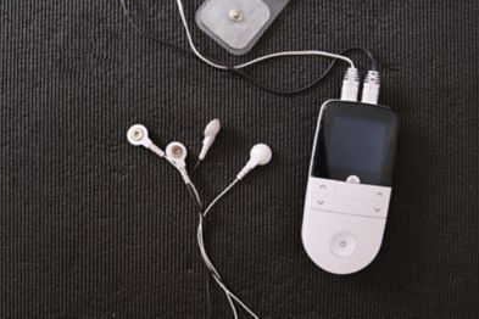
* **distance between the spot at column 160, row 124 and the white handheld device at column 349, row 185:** 15.3cm.
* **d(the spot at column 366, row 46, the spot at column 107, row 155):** 22.2cm.
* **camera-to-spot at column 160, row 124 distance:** 68.2cm.
